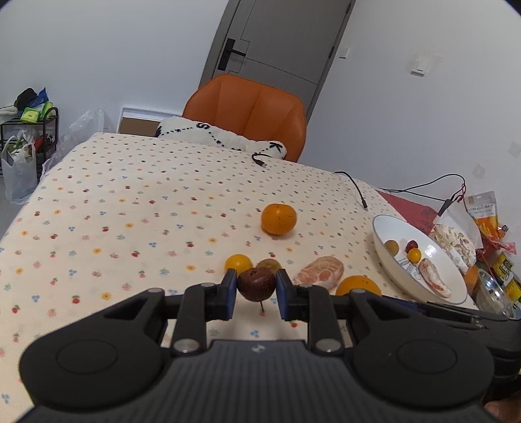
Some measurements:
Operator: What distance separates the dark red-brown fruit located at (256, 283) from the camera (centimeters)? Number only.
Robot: 14.3
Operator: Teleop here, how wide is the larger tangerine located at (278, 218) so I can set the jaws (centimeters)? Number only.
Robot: 4.4
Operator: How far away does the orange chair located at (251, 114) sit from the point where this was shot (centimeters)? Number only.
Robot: 90.8
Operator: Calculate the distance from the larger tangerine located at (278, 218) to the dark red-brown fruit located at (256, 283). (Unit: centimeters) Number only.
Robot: 14.2
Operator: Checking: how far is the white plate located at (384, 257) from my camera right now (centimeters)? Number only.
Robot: 28.6
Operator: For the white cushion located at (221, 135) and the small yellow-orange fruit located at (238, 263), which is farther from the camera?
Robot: white cushion
